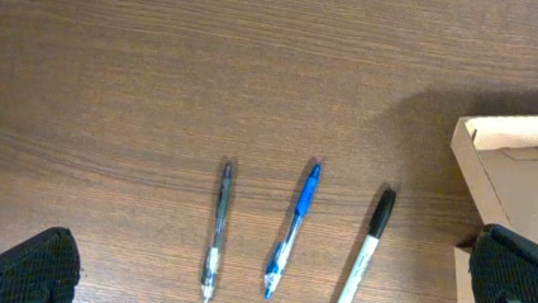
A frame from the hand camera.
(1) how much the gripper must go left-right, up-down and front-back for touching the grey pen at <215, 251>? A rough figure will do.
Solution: left 7 cm, down 25 cm, forward 24 cm
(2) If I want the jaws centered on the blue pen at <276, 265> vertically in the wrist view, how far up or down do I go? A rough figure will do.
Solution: down 26 cm
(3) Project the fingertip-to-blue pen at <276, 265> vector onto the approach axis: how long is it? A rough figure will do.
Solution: 23 cm
